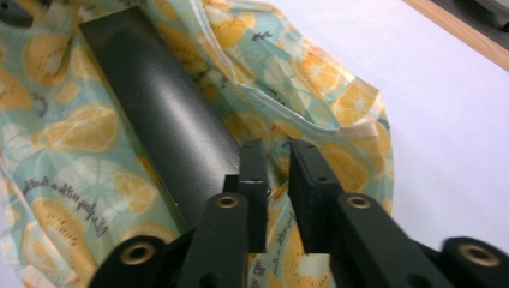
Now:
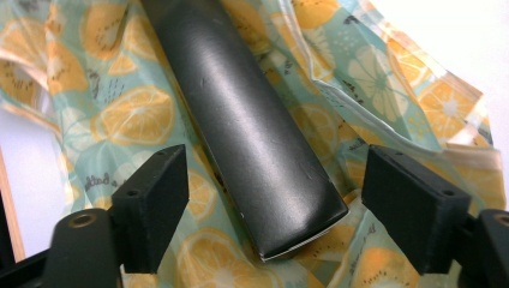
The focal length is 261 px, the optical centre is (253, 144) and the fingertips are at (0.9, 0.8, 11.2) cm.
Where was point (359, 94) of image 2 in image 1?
[281, 97]
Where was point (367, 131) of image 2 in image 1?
[287, 124]
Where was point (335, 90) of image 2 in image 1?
[256, 91]
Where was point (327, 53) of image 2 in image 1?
[246, 65]
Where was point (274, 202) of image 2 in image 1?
[205, 190]
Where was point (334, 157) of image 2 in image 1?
[269, 155]
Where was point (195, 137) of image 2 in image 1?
[140, 149]
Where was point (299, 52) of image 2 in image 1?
[222, 64]
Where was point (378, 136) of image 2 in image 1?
[295, 127]
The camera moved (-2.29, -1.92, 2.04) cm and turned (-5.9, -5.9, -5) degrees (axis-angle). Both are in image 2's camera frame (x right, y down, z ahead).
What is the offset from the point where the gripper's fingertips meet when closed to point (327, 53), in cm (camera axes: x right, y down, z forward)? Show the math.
Match in image 1: (246, 65)
Lens distortion: small
Corrected for the turn = (246, 65) rotated by (5.9, 5.9, 5) degrees = (282, 35)
Shift in x = 282 - 327 = -45 px
Pixels from centre = 282 - 253 = 29 px
Depth = (focal length · move right - pixels from centre · move ahead) / shift = (261 · (-2.29) - 29 · 2.04) / (-45) = (-597.69 - 59.16) / (-45) = -656.85 / (-45) = 14.6 cm
Right of the camera = (x - centre x) · depth / focal length = (327 - 253) · 14.6 / 261 = 4.1 cm
Down from the camera = (y - centre y) · depth / focal length = (53 - 144) · 14.6 / 261 = -5.1 cm
Offset = (right, down, depth) - fingertips = (4.1, -5.1, 14.6) - (0.9, 0.8, 11.2) = (3.2, -5.9, 3.4) cm
Would closing now pinch that exact spot? no
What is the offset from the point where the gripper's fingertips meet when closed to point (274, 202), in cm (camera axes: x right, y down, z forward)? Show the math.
Match in image 1: (205, 190)
Lens distortion: small
Corrected for the turn = (205, 190) rotated by (5.9, 5.9, 5) degrees = (230, 159)
Shift in x = 230 - 274 = -44 px
Pixels from centre = 230 - 253 = -23 px
Depth = (focal length · move right - pixels from centre · move ahead) / shift = (261 · (-2.29) - (-23) · 2.04) / (-44) = (-597.69 - (-46.92)) / (-44) = -550.77 / (-44) = 12.5 cm
Right of the camera = (x - centre x) · depth / focal length = (274 - 253) · 12.5 / 261 = 1.0 cm
Down from the camera = (y - centre y) · depth / focal length = (202 - 144) · 12.5 / 261 = 2.8 cm
Offset = (right, down, depth) - fingertips = (1.0, 2.8, 12.5) - (0.9, 0.8, 11.2) = (0.1, 2.0, 1.3) cm
Would closing now pinch that exact spot? no
